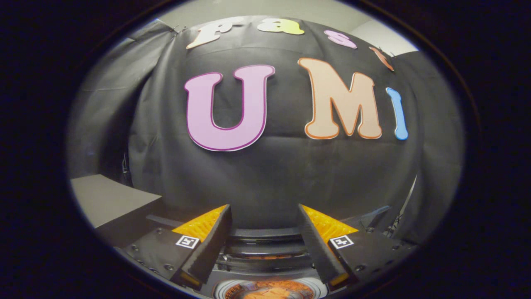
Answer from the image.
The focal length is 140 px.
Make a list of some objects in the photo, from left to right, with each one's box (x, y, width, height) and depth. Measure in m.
purple letter U: [185, 65, 90, 86], 0.361 m
beige letter M: [298, 58, 84, 81], 0.316 m

